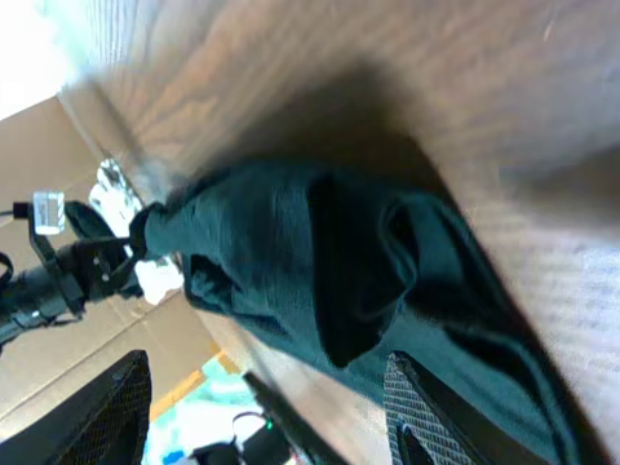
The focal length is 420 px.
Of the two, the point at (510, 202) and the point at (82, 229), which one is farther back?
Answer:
The point at (82, 229).
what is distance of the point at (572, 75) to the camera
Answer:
7.2 centimeters.
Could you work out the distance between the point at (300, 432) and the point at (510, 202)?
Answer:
59.3 centimeters.
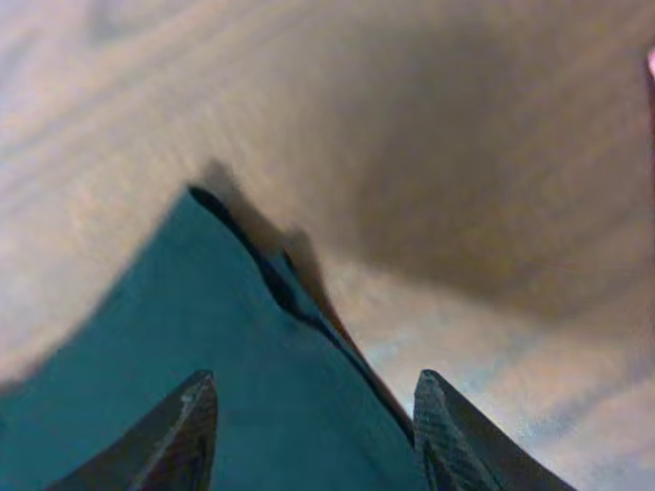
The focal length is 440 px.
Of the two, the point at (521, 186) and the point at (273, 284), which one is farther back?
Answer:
The point at (273, 284).
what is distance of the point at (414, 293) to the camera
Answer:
16.0 centimeters.
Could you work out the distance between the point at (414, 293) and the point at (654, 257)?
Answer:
7.4 centimeters.
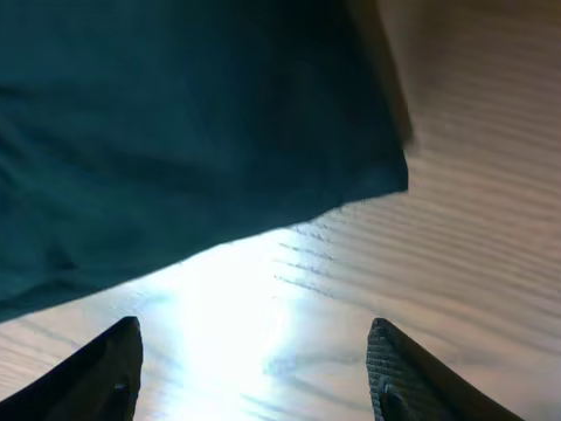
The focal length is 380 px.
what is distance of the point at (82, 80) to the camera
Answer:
14.5 centimeters.
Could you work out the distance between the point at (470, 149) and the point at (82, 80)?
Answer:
15.4 centimeters.
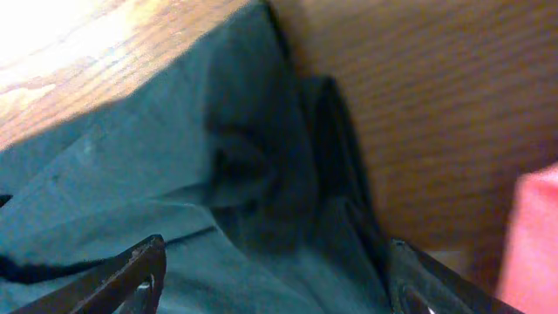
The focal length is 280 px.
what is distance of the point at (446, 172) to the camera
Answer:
8.6 centimeters.
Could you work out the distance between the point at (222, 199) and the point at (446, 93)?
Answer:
8.8 centimeters.
